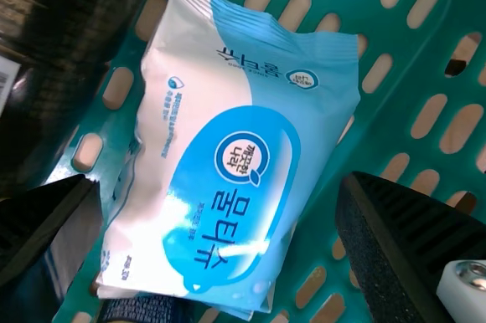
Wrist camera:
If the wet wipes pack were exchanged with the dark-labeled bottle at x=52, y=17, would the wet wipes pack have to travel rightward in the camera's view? No.
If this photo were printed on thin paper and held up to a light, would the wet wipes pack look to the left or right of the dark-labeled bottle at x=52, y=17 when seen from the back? Left.
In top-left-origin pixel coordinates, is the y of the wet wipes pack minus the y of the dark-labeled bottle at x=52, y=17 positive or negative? Positive.
